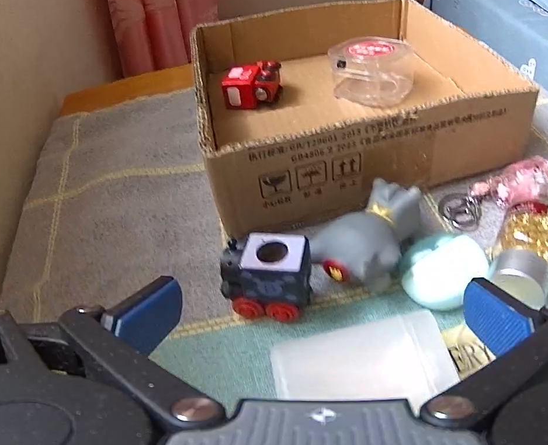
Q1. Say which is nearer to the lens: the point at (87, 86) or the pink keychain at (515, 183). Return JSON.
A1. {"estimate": "pink keychain at (515, 183)"}

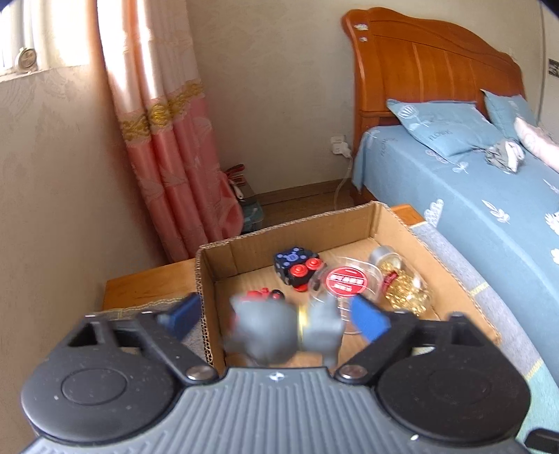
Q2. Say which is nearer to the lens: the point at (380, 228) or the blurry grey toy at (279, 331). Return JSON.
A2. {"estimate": "blurry grey toy at (279, 331)"}

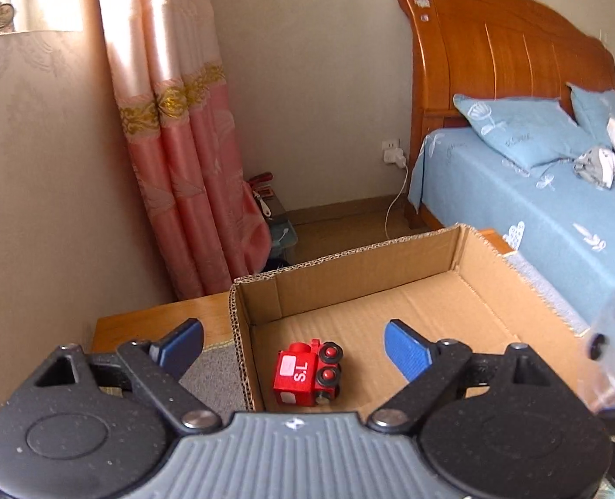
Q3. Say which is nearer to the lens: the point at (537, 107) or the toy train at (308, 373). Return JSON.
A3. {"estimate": "toy train at (308, 373)"}

